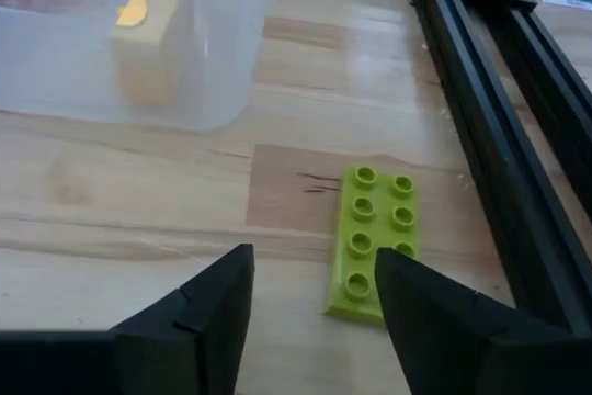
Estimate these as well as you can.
> Where is the black rail at pixel x=523, y=144 relative to my fingertips, in my own frame?
That's 9.5 cm right, 2.3 cm up and 5.8 cm forward.
